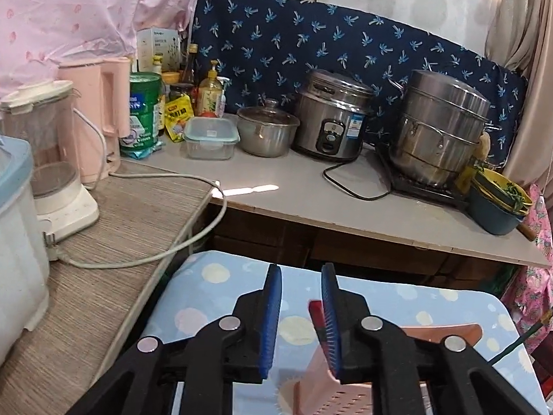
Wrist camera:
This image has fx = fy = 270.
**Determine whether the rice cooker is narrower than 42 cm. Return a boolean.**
True

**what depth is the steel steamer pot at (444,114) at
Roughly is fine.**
Roughly 65 cm

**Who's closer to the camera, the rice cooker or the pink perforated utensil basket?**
The pink perforated utensil basket

